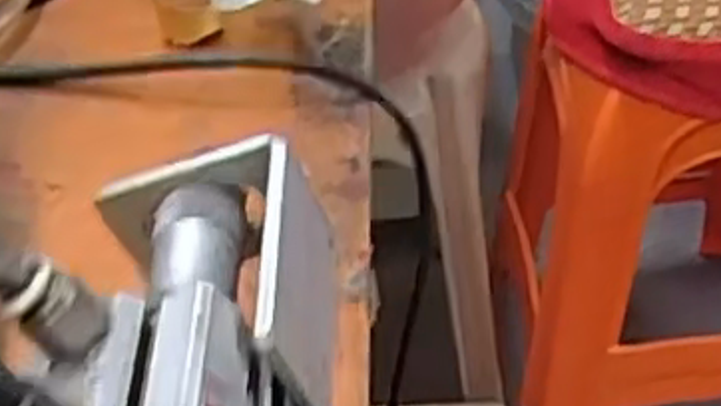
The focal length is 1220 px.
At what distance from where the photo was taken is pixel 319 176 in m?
0.460

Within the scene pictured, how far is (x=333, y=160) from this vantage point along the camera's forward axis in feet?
1.536

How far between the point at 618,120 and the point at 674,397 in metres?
0.344

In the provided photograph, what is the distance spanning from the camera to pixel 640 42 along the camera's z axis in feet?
3.157

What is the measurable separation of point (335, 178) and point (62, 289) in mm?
211

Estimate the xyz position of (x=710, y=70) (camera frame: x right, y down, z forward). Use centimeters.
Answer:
(28.4, -10.8, 97.2)

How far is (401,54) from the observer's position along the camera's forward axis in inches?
41.73

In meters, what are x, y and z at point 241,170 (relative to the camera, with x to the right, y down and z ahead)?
(-0.031, -0.008, 0.333)

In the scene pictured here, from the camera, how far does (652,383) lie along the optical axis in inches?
46.87

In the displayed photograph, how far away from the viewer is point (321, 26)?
537 millimetres

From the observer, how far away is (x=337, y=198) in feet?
1.470

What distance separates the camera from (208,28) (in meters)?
0.521

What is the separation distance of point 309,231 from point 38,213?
0.553 ft

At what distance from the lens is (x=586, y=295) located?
1.122 metres

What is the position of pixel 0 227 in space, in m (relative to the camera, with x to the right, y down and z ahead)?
(-0.126, 0.010, 0.450)

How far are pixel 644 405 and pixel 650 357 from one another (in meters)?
0.062

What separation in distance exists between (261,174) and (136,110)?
0.170 meters
